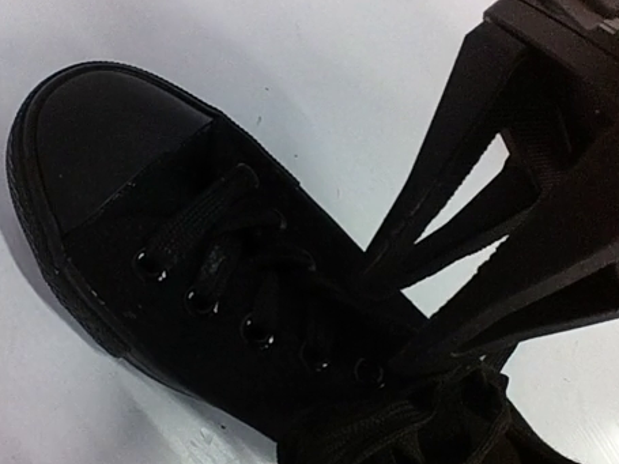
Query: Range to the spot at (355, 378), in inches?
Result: 4.7 in.
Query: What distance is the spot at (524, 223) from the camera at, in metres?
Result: 0.088 m.
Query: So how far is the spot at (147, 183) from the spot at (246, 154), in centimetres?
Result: 4.0 cm.
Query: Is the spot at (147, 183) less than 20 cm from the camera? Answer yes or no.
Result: Yes.
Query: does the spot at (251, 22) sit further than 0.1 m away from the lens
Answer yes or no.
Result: Yes.
